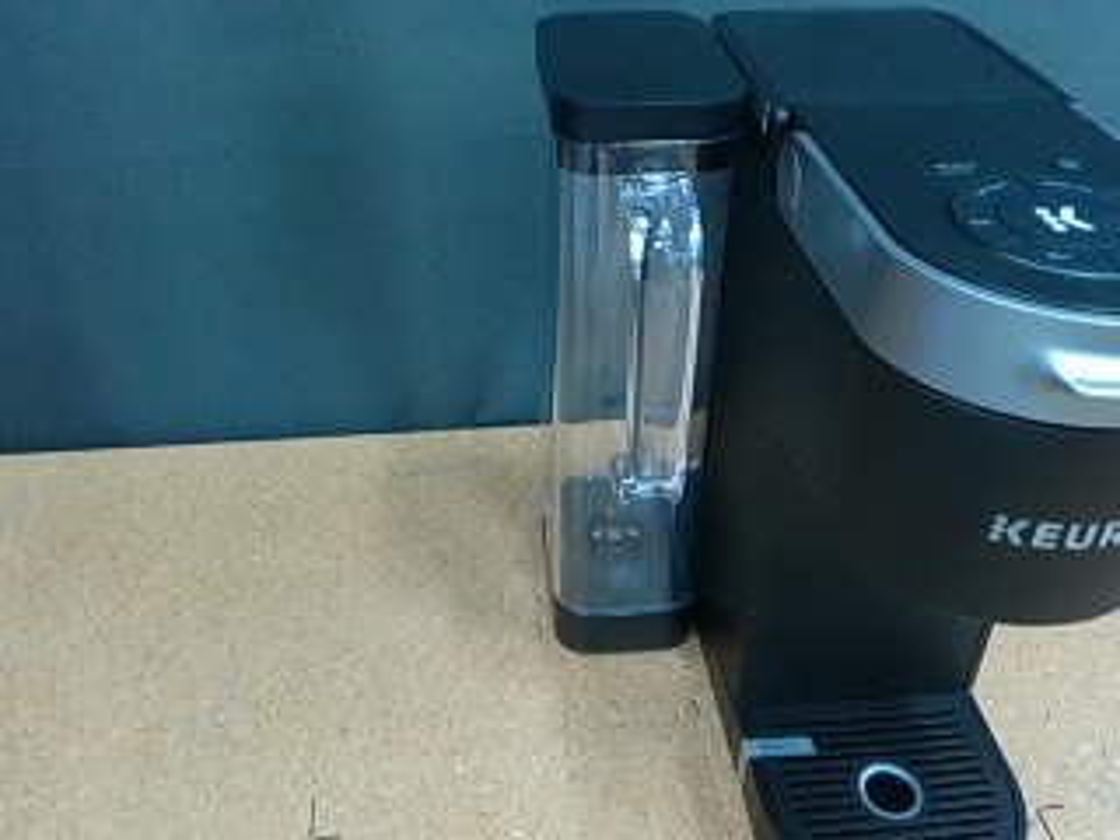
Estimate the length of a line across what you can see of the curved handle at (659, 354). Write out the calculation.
True size: about 14.0 cm
Opposite edges: (658, 491), (662, 159)
Size in the image = sqrt((662 - 658)^2 + (491 - 159)^2) = 332 px
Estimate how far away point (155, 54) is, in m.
0.60
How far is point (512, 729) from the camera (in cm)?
54.0
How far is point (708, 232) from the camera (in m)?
0.44
